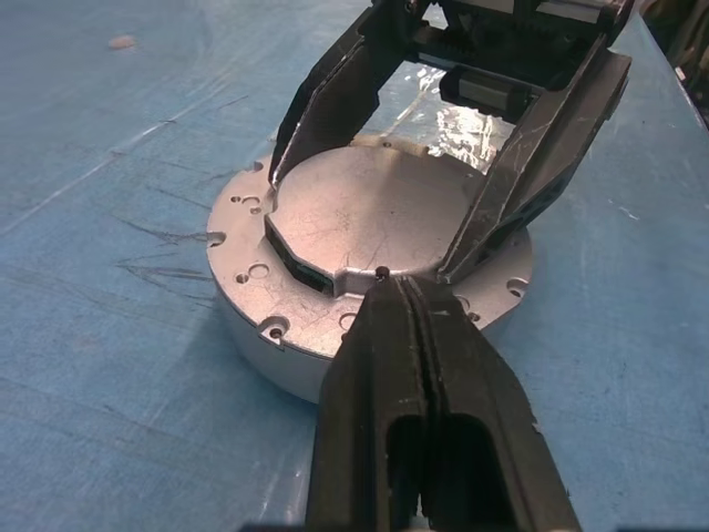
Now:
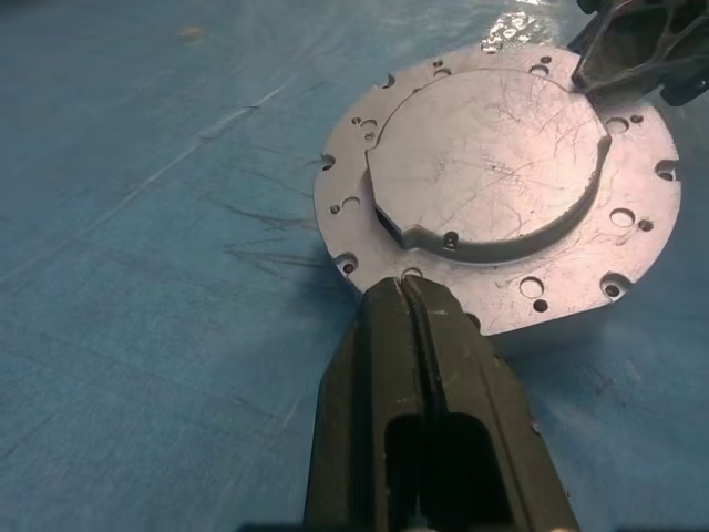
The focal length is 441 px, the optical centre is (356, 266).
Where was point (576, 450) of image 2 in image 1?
hidden
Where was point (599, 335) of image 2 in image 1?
hidden
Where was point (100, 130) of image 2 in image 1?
[13, 141]
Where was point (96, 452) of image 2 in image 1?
out of view
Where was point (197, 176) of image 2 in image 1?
[103, 190]
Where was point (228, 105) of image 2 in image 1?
[146, 119]
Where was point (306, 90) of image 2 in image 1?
[224, 105]
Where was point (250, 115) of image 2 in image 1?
[165, 130]
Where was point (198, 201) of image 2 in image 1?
[100, 215]
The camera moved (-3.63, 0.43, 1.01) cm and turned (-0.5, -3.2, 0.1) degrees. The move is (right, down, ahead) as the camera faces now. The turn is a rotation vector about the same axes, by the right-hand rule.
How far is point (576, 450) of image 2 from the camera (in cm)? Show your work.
Match in image 1: hidden, so can't triangulate
Depth by eye ≈ 11.6 cm
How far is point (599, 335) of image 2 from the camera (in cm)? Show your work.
Match in image 1: hidden, so can't triangulate
Depth by eye ≈ 13.8 cm
